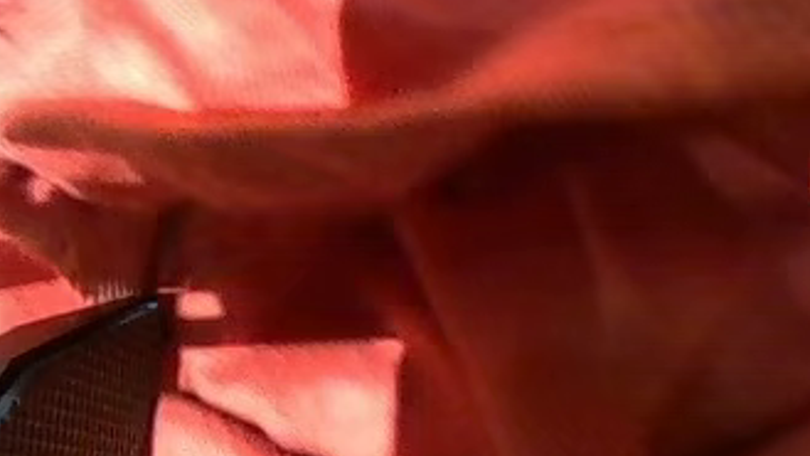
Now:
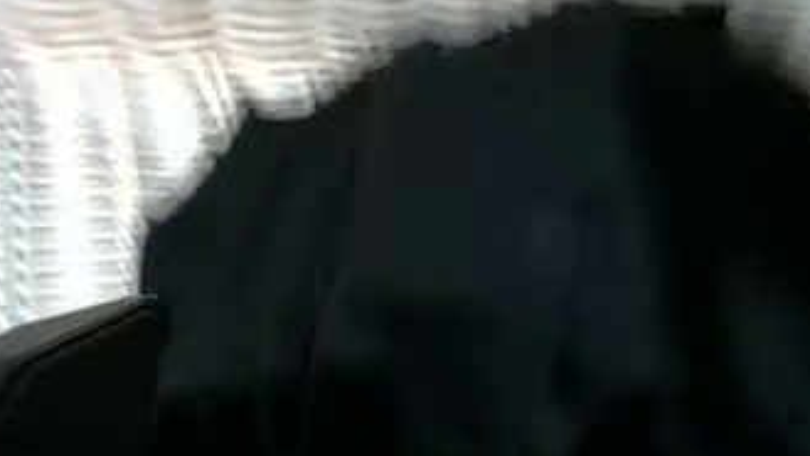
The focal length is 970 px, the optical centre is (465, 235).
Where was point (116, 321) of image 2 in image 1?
on the gripper
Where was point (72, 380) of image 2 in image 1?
on the gripper
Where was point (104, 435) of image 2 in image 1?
on the gripper
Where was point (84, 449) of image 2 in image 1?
on the gripper
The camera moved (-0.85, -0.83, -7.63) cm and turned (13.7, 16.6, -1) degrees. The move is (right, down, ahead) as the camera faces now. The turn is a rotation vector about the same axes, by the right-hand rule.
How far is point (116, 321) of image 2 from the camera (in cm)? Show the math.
Same point in image 1: it moves with the camera, so can't triangulate
Estimated depth ≈ 9.5 cm
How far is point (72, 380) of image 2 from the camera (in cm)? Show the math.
Same point in image 1: it moves with the camera, so can't triangulate
Estimated depth ≈ 8.6 cm
